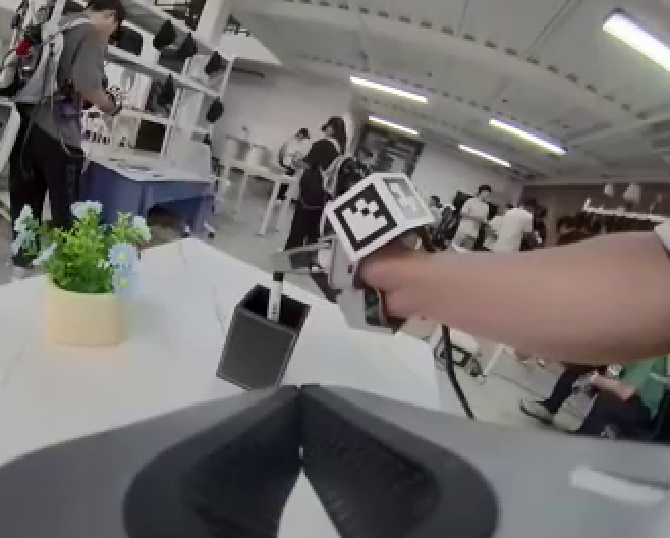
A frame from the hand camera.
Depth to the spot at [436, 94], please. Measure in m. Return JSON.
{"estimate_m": 4.36}

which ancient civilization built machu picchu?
the inca built machu picchu in the 15th century.

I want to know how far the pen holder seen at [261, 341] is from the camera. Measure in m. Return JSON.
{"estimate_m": 0.37}

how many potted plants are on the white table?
just one

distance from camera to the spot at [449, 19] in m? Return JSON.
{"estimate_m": 2.48}

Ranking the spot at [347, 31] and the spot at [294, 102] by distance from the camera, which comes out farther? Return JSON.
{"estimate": "spot at [294, 102]"}

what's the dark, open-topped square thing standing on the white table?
a pen holder

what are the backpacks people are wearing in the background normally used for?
they're used for carrying your stuff around on your back.

